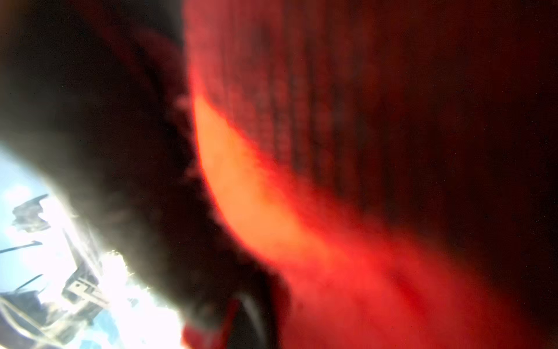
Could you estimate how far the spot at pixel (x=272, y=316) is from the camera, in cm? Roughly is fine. roughly 6 cm
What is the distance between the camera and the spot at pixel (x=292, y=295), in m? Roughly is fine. roughly 0.08 m
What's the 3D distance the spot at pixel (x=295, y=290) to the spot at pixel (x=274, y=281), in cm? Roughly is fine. roughly 1 cm
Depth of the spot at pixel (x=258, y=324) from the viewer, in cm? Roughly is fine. roughly 6 cm
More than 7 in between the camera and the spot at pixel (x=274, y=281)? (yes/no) no
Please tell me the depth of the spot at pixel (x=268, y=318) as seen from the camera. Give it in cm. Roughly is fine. roughly 6 cm
